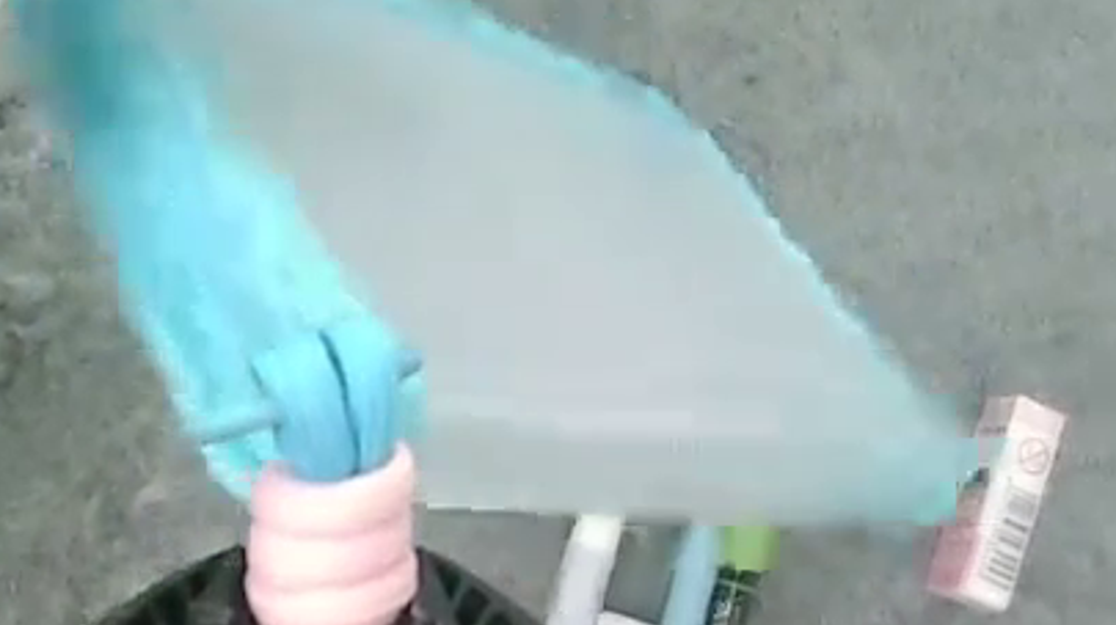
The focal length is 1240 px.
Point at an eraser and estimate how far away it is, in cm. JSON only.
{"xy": [990, 502], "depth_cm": 35.8}
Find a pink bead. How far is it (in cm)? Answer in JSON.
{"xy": [323, 596], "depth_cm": 11.8}
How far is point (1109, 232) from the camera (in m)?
0.407
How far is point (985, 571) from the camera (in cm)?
35.2
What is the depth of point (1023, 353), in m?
0.390
